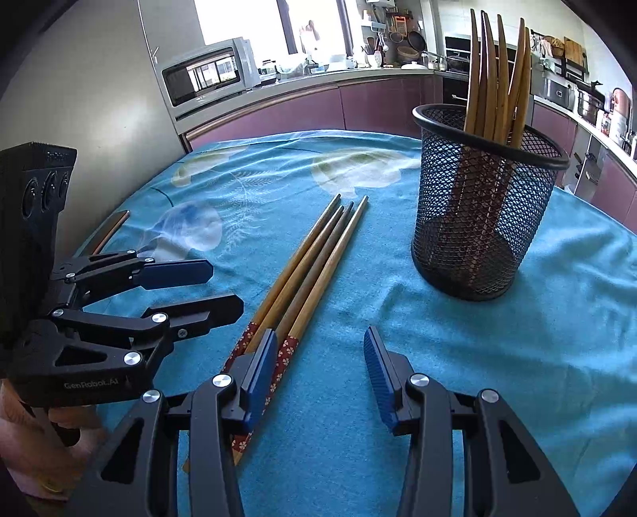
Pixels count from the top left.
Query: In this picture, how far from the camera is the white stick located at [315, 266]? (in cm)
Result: no white stick visible
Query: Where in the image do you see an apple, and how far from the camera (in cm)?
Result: no apple in view
